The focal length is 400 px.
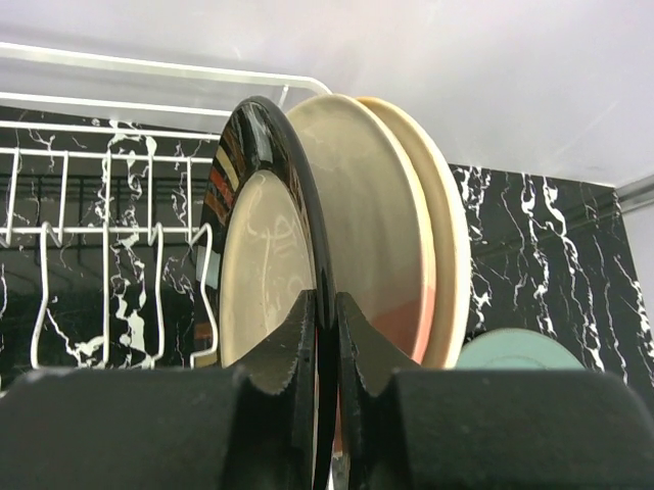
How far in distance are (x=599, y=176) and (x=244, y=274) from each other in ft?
1.586

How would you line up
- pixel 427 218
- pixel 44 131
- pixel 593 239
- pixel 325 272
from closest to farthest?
pixel 325 272 < pixel 427 218 < pixel 44 131 < pixel 593 239

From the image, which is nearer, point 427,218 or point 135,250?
point 427,218

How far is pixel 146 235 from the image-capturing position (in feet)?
1.067

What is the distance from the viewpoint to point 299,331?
0.103 meters

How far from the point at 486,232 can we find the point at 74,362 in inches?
15.92

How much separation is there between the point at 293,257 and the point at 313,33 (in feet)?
0.511

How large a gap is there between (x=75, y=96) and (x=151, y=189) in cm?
8.8

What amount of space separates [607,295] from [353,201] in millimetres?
431

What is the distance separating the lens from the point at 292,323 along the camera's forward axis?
11.0 cm

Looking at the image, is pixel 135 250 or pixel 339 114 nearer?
pixel 339 114

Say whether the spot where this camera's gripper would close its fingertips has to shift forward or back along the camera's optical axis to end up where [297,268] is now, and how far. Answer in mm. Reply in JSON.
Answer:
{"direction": "forward", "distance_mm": 46}

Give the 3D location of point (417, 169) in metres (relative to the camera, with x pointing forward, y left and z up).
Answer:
(0.183, -0.039, 0.036)

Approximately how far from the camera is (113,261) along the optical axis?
31.3 centimetres

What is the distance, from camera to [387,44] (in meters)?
0.271

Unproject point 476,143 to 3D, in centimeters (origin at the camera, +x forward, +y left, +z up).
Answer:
(40.9, -14.9, 10.9)

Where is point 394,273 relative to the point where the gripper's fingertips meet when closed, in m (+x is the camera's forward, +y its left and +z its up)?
(0.027, -0.030, 0.009)

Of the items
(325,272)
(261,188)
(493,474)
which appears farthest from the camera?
(261,188)

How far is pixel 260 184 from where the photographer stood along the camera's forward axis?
0.212m

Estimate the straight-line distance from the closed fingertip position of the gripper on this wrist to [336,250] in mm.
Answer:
70

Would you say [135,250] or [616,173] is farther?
[616,173]

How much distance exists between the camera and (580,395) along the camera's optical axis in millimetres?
32

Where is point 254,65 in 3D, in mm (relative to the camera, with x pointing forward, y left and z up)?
(281, 54, 130)

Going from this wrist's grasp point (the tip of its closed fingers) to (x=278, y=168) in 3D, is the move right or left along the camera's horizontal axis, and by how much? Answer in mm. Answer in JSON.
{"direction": "left", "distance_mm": 23}

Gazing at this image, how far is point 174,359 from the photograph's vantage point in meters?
0.309

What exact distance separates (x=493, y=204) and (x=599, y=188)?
0.187 metres

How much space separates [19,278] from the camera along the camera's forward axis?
0.948 ft
